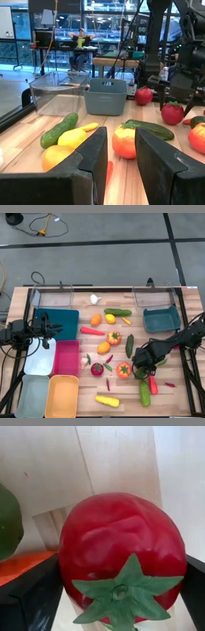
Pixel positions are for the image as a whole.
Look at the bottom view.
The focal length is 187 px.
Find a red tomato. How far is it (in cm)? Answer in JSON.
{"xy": [122, 554], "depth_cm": 7.4}
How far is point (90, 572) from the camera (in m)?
0.076
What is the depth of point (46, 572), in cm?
7.9
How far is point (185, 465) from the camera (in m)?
0.121
